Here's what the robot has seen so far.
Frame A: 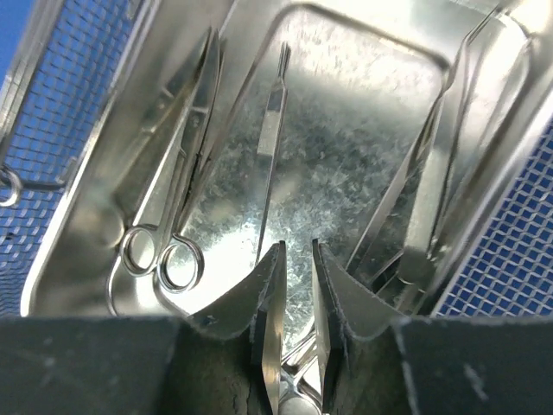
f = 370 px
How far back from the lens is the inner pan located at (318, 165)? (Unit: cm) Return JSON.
{"value_cm": 18.1}
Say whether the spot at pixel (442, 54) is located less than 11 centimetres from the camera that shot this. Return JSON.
{"value": false}
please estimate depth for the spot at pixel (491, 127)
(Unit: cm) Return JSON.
{"value_cm": 15.4}
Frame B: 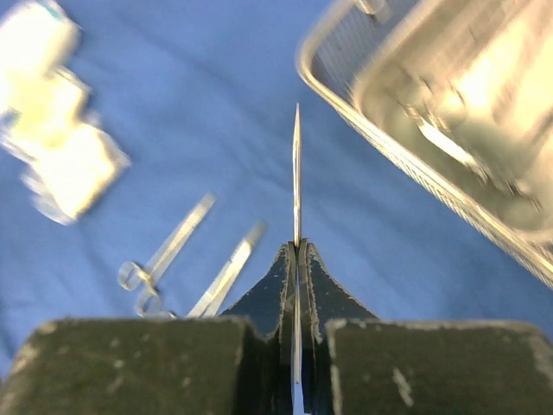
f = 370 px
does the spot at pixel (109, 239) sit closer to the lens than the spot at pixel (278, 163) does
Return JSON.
{"value": false}
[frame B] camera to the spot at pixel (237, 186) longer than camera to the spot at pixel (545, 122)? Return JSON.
{"value": true}
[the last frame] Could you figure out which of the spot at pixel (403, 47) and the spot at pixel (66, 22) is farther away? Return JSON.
{"value": "spot at pixel (66, 22)"}
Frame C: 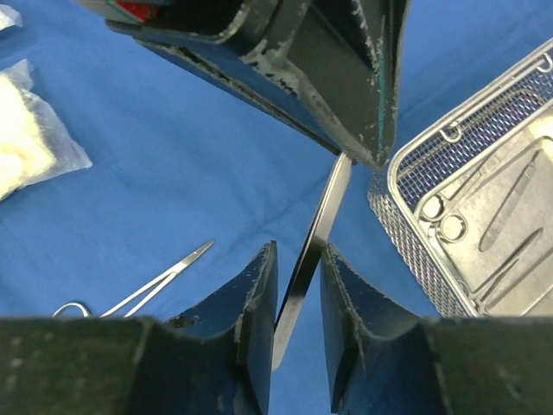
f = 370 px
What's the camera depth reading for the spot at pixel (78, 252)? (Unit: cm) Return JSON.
{"value_cm": 28.4}
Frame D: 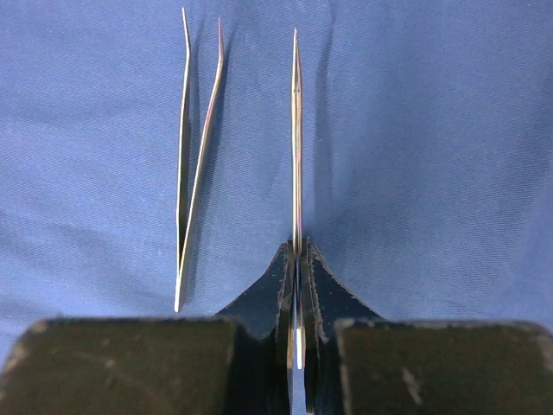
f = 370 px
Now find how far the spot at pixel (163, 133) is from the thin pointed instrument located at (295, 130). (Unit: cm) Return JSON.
{"value_cm": 5.0}
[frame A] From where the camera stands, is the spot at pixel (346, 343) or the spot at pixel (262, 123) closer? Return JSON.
{"value": "spot at pixel (346, 343)"}
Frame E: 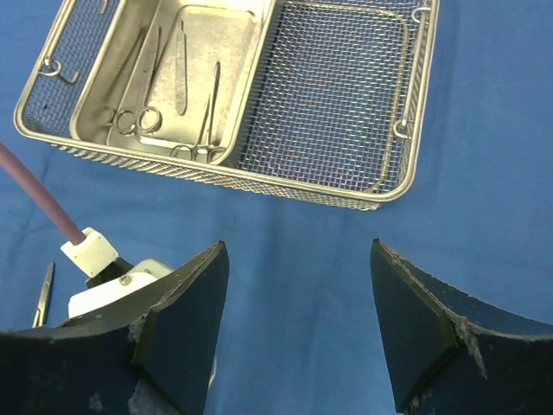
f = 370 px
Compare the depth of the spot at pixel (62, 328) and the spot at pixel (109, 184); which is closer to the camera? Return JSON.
{"value": "spot at pixel (62, 328)"}
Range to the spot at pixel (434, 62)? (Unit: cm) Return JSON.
{"value_cm": 36.8}
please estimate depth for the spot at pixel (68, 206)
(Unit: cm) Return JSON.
{"value_cm": 38.7}
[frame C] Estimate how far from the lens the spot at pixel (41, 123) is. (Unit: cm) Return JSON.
{"value_cm": 28.0}
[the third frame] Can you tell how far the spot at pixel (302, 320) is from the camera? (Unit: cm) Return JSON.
{"value_cm": 30.0}
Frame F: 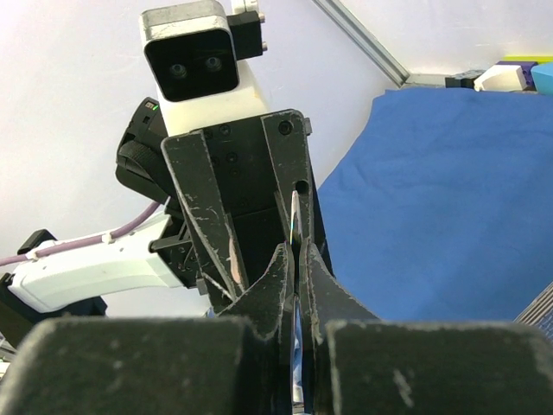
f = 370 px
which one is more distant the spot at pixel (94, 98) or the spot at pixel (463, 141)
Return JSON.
{"value": "spot at pixel (94, 98)"}
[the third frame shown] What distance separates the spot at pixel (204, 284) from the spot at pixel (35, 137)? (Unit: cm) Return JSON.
{"value_cm": 16.0}
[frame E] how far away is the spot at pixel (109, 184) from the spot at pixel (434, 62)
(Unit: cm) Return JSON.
{"value_cm": 35.2}
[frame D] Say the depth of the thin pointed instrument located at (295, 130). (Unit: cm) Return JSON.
{"value_cm": 13.0}
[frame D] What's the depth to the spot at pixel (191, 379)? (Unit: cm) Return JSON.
{"value_cm": 3.1}
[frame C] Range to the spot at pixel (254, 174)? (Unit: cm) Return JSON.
{"value_cm": 30.9}
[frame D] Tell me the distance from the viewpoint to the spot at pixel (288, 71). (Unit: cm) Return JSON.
{"value_cm": 12.4}
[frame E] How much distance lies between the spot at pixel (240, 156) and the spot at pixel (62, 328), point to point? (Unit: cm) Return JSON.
{"value_cm": 30.5}
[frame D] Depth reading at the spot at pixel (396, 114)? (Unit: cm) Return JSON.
{"value_cm": 12.4}
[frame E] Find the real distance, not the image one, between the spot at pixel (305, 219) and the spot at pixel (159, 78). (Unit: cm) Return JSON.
{"value_cm": 22.1}
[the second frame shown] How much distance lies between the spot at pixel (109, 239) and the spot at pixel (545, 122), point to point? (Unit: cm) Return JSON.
{"value_cm": 38.9}
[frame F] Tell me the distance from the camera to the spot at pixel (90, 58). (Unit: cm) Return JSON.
{"value_cm": 73.8}
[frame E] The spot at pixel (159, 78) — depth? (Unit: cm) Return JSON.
{"value_cm": 40.7}
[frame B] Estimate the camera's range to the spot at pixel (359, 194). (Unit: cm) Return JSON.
{"value_cm": 28.7}
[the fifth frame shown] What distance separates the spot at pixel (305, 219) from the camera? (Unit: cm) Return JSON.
{"value_cm": 34.3}
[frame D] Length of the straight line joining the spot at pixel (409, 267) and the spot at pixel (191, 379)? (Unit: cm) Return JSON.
{"value_cm": 13.0}
